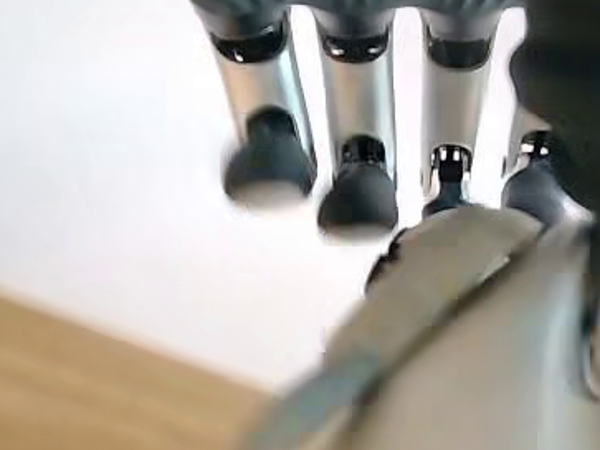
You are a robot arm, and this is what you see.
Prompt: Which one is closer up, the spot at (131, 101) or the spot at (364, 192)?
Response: the spot at (364, 192)

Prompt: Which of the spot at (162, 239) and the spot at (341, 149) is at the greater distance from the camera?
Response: the spot at (162, 239)

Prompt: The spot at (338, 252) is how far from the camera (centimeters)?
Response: 21.1 centimetres

